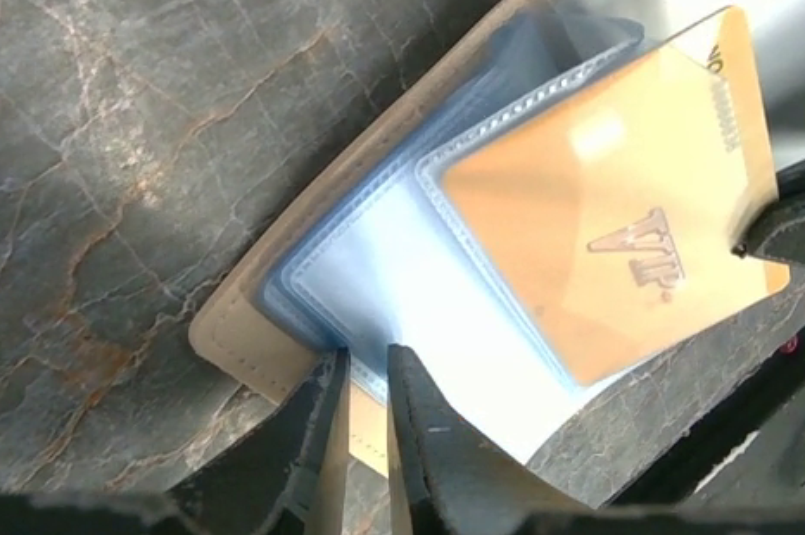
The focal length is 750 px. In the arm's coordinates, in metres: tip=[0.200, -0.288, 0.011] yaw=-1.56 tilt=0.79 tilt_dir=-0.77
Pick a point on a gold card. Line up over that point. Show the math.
Gold card: at (607, 201)
Where the gripper would land: (344, 352)
Offset right in the picture ≈ 0.034 m
Offset up in the picture ≈ 0.034 m
Picture right, in the arm's axes = (cos(yaw), sin(yaw)) = (cos(-1.56), sin(-1.56)) = (0.011, -1.000)
Picture up, in the arm's axes = (-sin(yaw), cos(yaw)) = (1.000, 0.011)
Move = offset right · picture right + offset up · picture up = 0.034 · (0.011, -1.000) + 0.034 · (1.000, 0.011) = (0.034, -0.034) m
Target = tip + move = (0.200, -0.288) + (0.034, -0.034) = (0.234, -0.322) m
Length of the move = √(0.034² + (-0.034)²) = 0.048 m
Lined up to begin with (within 0.02 m)? 0.048 ≥ 0.02, so no
